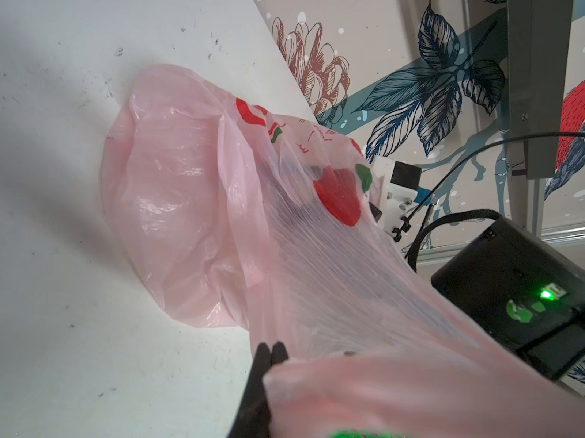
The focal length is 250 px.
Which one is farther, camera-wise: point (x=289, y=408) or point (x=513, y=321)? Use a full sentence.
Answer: Given point (x=289, y=408) and point (x=513, y=321), the farther one from the lens is point (x=513, y=321).
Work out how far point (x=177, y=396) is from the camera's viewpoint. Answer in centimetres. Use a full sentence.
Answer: The distance between the lens and point (x=177, y=396) is 18 cm.
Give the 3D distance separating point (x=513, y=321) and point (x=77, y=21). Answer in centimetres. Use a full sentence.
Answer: The actual distance between point (x=513, y=321) and point (x=77, y=21) is close to 34 cm.
